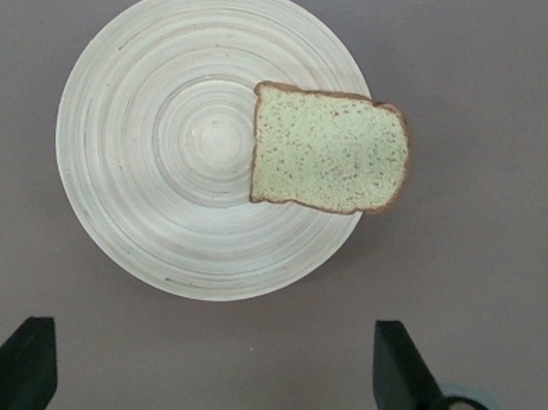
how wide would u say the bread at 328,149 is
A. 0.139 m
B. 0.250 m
A. 0.139 m
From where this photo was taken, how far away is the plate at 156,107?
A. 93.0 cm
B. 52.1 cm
B. 52.1 cm
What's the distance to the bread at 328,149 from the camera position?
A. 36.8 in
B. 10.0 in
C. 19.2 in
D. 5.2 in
C. 19.2 in
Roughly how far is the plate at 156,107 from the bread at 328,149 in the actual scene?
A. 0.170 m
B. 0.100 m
A. 0.170 m
